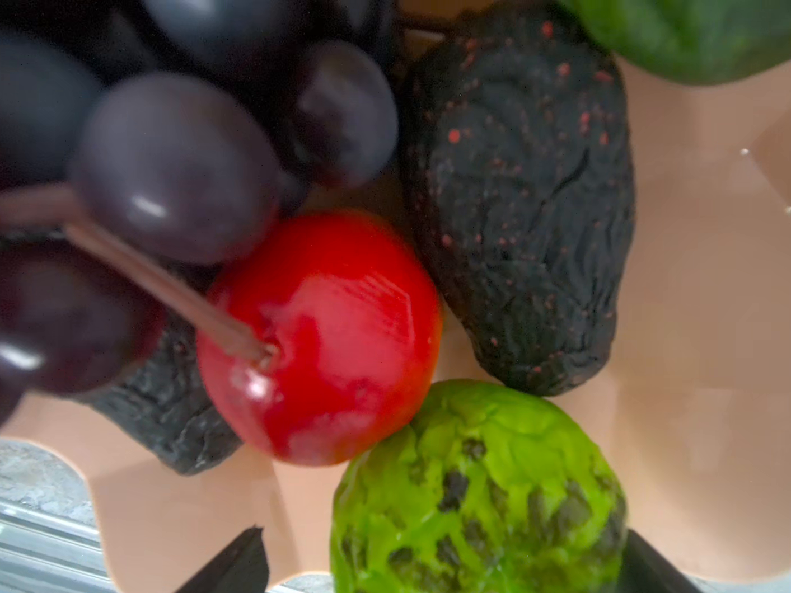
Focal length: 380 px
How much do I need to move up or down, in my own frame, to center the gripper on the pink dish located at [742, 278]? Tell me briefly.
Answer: Estimate: 5.5 cm up.
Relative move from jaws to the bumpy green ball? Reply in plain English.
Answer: 0.6 cm to the right, 2.6 cm up and 1.4 cm back in the hand's frame.
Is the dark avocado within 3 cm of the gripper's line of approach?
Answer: no
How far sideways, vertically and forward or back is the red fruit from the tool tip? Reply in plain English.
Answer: 2.1 cm to the left, 6.0 cm up and 0.8 cm back, relative to the hand.
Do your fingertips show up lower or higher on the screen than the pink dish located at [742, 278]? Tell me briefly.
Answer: The fingertips are lower in the image.
